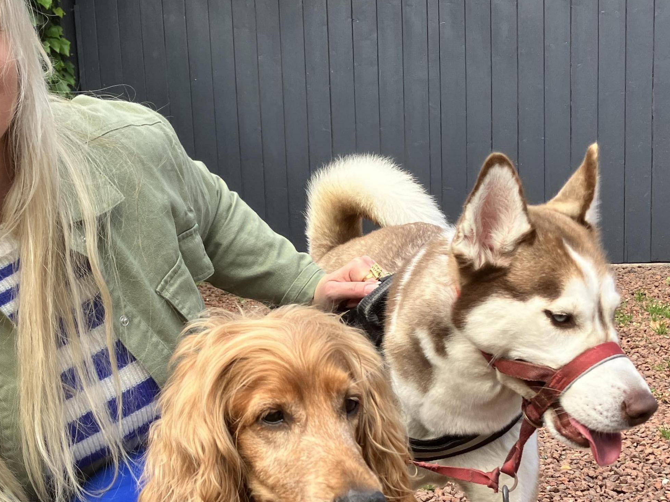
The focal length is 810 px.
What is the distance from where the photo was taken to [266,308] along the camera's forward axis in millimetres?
2010

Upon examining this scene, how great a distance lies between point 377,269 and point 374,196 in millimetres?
1107

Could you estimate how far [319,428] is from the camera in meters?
1.60

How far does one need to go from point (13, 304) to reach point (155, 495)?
2.08 ft

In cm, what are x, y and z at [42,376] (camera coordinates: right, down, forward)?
(-72, 31, 193)

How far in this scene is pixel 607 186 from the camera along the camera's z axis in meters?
7.30

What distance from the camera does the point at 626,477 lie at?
3.83m

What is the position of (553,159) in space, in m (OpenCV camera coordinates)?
(1.90, -0.80, 7.24)

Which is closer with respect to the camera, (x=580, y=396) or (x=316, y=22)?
(x=580, y=396)

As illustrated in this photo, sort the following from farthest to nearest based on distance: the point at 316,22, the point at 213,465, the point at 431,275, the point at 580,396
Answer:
the point at 316,22, the point at 431,275, the point at 580,396, the point at 213,465

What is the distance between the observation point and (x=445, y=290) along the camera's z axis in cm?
239

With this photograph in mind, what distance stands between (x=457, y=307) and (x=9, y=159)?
1.30 meters

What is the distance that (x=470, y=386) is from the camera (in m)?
2.38

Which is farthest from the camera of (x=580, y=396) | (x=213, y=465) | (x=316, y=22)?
(x=316, y=22)

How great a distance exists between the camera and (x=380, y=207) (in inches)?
151

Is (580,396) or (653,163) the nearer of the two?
(580,396)

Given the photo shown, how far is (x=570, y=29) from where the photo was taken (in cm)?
698

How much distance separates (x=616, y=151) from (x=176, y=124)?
12.7 ft

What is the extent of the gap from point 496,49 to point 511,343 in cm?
529

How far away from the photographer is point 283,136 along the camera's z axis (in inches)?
288

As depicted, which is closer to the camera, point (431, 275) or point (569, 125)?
point (431, 275)

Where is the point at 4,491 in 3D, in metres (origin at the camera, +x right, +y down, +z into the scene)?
(-0.83, 0.60, 1.97)

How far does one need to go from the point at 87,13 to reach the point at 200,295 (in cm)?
555
